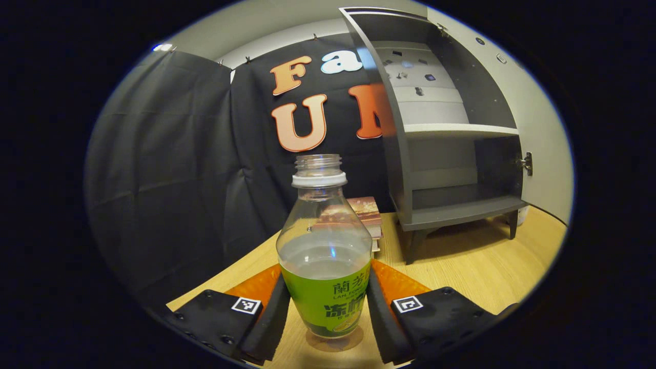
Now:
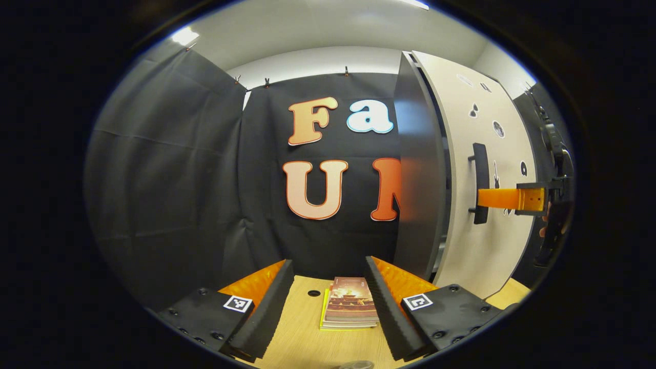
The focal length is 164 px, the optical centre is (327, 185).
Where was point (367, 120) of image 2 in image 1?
[338, 64]
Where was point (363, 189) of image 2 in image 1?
[344, 113]
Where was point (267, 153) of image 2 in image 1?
[256, 108]
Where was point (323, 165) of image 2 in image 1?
[305, 102]
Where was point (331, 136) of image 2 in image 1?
[309, 81]
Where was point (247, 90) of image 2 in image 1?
[231, 69]
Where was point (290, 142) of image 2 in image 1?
[274, 93]
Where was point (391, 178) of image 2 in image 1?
[368, 99]
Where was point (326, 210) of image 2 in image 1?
[315, 138]
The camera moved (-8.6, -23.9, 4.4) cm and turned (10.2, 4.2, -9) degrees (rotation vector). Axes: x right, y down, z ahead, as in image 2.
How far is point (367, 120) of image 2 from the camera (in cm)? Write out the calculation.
Same point in image 1: (338, 64)
Lens distortion: too large to triangulate
Estimated depth ≈ 73.0 cm
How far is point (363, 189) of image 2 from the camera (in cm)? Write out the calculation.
Same point in image 1: (344, 113)
Lens distortion: too large to triangulate
Estimated depth ≈ 69.9 cm
